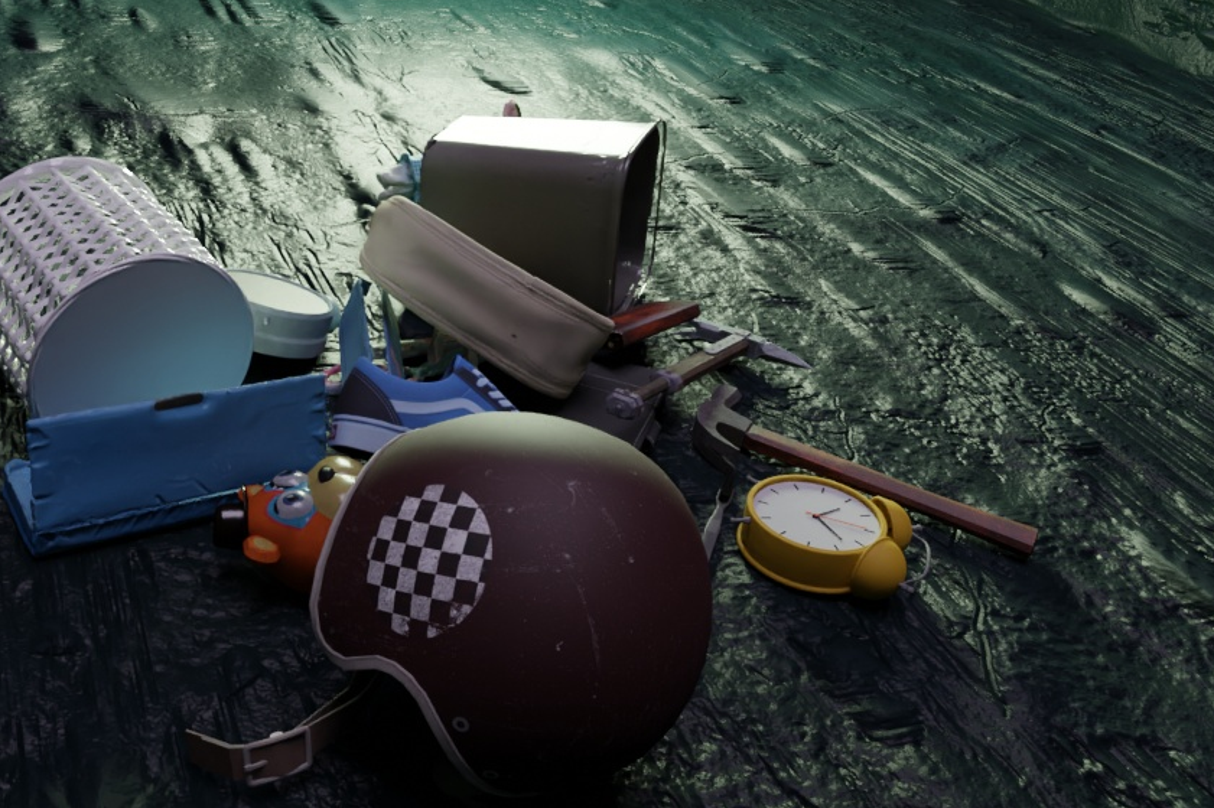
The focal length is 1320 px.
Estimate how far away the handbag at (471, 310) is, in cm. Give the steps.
Endpoints: (367, 231), (590, 363)
Actual size ≈ 23.5 cm
Size in the image = √((590 - 367)² + (363 - 231)²) = 259 px
Depth = focal length × actual size / size in the image = 1320 × 23.5 / 259 = 119.8 cm
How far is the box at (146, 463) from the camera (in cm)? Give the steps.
Endpoints: (3, 492), (326, 440)
Actual size ≈ 24.4 cm
Size in the image = √((326 - 3)² + (492 - 440)²) = 327 px
Depth = focal length × actual size / size in the image = 1320 × 24.4 / 327 = 98.5 cm
